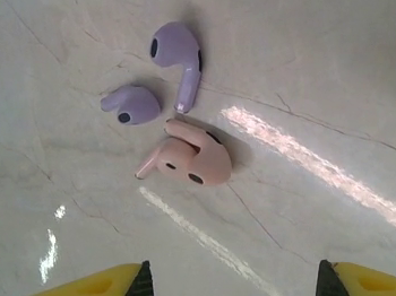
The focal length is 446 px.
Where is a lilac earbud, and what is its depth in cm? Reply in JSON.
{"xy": [178, 52], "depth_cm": 14.7}
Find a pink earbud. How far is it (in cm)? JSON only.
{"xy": [192, 162], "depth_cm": 15.6}
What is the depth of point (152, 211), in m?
0.193
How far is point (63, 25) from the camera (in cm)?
19.1
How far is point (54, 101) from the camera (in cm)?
21.0
